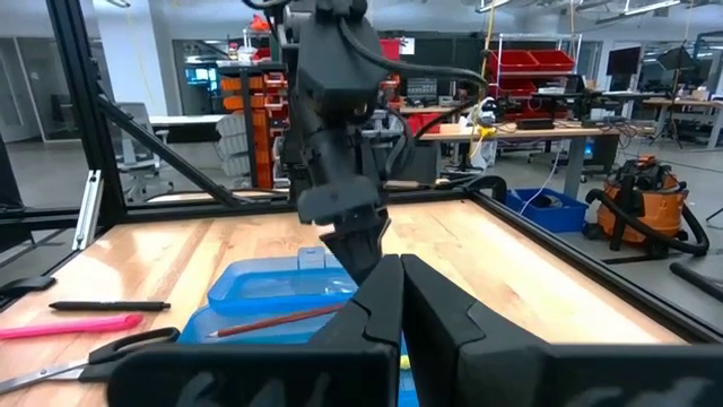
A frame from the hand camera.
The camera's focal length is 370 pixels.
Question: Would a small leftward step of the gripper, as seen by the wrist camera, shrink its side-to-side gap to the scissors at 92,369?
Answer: yes

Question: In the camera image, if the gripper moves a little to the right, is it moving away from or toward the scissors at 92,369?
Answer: away from

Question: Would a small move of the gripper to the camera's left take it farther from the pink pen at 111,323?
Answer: no

